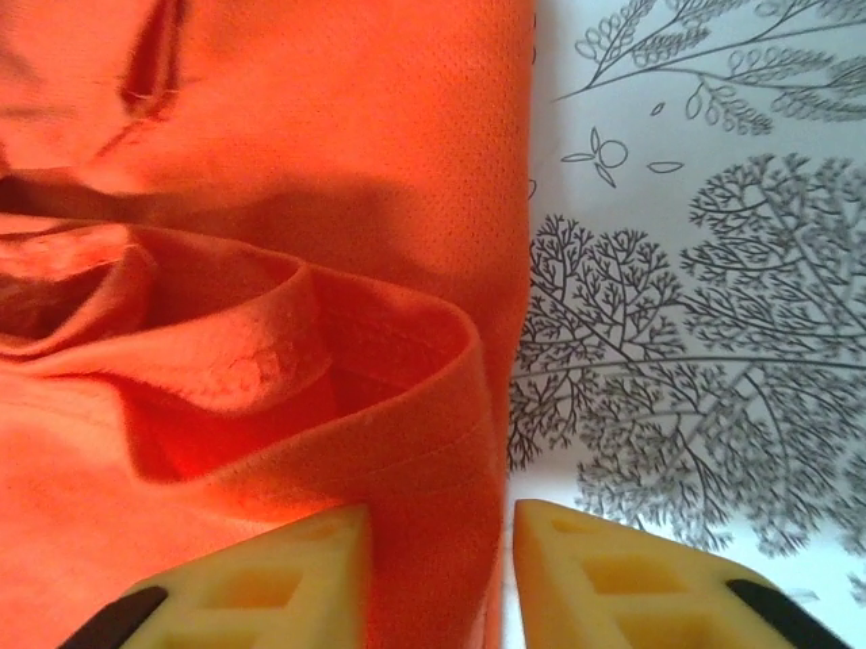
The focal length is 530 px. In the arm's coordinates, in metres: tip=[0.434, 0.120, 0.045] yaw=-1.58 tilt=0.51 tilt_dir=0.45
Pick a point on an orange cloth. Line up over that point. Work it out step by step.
Orange cloth: at (265, 237)
Going straight down, the gripper lands at: (443, 525)
Gap right in the image: about -0.040 m
Gap up in the image: about 0.056 m
Image right, in the arm's axes = (cos(yaw), sin(yaw)) = (cos(-1.58), sin(-1.58)) = (-0.009, -1.000)
Image up, in the arm's axes = (-sin(yaw), cos(yaw)) = (1.000, -0.009)
Move = gap right * image right + gap up * image up = -0.040 * (-0.009, -1.000) + 0.056 * (1.000, -0.009) = (0.056, 0.039) m
New position = tip + move = (0.434, 0.120) + (0.056, 0.039) = (0.490, 0.159) m
Distance to move = sqrt(0.056^2 + 0.039^2) = 0.068 m
Lined up to begin with (within 0.02 m)? 0.068 >= 0.02, so no
